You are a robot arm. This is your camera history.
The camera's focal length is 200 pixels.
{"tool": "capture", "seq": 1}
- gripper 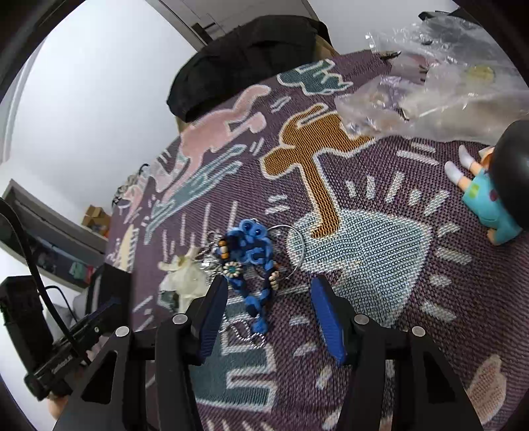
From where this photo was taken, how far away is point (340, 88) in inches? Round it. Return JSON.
{"result_in": 9}
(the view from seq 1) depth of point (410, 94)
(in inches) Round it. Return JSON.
{"result_in": 5}
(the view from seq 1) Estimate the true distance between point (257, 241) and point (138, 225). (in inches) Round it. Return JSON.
{"result_in": 13}
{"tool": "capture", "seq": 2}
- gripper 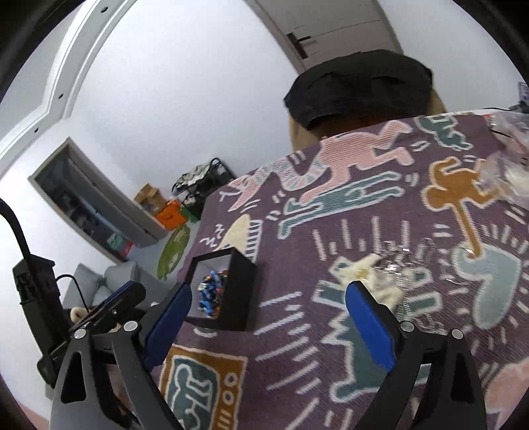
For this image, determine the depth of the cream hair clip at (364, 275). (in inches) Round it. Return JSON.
{"result_in": 8}
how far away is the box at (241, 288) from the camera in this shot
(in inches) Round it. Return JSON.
{"result_in": 11}
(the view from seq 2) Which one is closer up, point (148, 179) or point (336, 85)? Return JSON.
{"result": "point (336, 85)"}
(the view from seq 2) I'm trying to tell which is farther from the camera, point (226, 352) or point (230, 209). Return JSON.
{"result": "point (230, 209)"}
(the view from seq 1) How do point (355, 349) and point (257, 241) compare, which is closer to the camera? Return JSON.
{"result": "point (355, 349)"}
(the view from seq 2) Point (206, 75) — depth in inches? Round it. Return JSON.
{"result_in": 49}
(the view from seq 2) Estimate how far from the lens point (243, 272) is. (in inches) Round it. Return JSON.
{"result_in": 12}
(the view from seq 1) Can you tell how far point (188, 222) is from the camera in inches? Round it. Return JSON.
{"result_in": 10}
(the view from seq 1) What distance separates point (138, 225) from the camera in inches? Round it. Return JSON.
{"result_in": 15}
